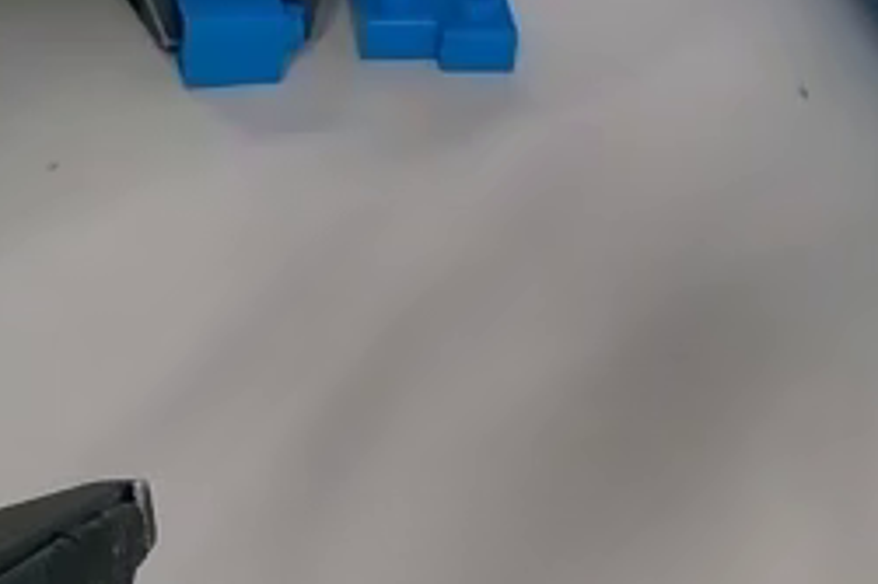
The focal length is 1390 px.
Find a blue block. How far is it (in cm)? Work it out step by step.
Pixel: (239, 26)
Opposite edges: (180, 6), (299, 6)
Span in the image = 299 - 180 = 119 px
True span: about 2.2 cm
Distance = focal length * true span / span in the image = 1390 * 2.2 / 119 = 25.7 cm
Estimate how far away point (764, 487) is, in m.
0.221
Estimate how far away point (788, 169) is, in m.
0.276
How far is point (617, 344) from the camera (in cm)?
23.7
